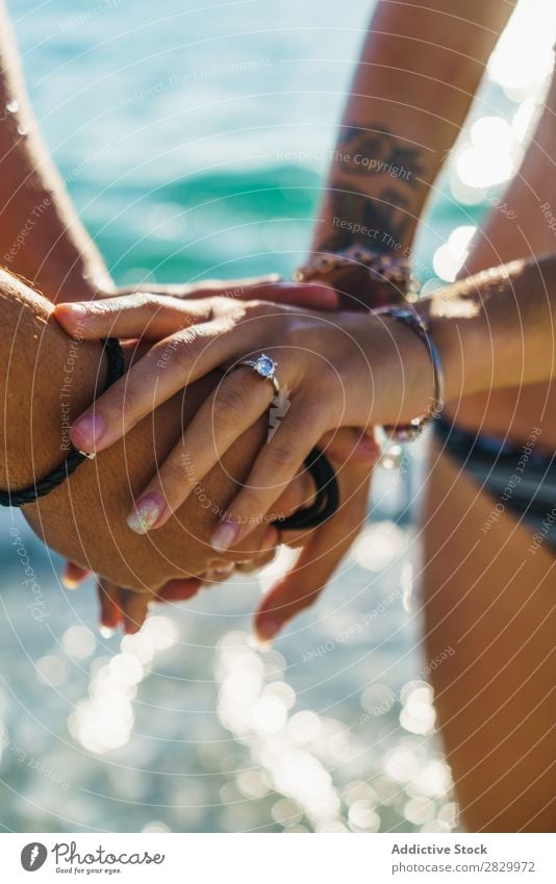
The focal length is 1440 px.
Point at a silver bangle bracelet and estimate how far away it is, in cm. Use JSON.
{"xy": [436, 372], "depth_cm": 67.4}
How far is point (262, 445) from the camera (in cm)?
65.6
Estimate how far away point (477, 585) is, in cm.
76.2
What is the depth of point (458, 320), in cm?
67.2
